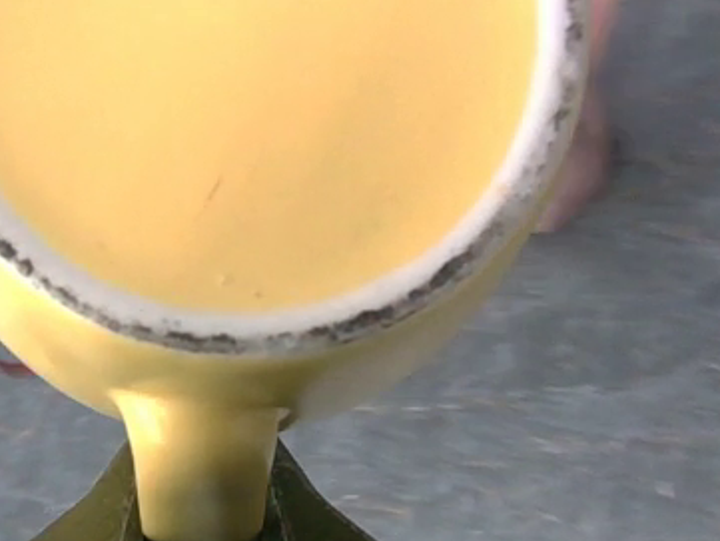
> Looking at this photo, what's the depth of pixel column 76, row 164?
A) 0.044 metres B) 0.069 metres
B) 0.069 metres
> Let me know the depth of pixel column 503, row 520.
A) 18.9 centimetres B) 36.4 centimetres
B) 36.4 centimetres
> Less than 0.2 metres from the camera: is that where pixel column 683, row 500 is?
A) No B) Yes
A) No
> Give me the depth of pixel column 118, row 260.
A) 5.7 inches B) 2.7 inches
B) 2.7 inches
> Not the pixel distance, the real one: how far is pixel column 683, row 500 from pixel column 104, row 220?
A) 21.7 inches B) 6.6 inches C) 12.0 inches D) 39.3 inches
C) 12.0 inches
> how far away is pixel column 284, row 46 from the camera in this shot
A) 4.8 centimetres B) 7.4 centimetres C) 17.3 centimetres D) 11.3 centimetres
B) 7.4 centimetres
